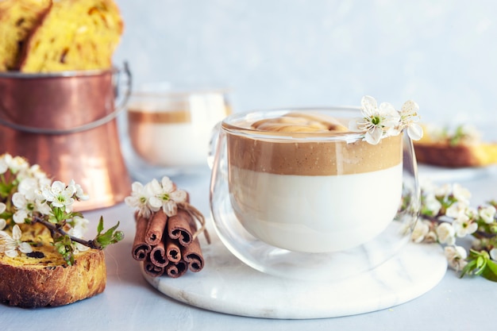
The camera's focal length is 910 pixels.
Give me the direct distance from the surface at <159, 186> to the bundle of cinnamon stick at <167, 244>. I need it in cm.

4.0 cm.

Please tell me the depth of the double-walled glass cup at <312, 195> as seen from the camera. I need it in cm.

41.9 cm.

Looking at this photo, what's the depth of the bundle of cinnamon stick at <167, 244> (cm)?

44.5 cm.

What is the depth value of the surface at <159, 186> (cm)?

47.3 cm.

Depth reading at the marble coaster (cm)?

42.3 cm.

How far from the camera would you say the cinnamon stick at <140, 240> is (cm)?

44.3 cm.

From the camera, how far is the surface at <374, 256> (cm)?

45.6 cm.

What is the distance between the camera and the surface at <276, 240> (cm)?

43.7 cm.

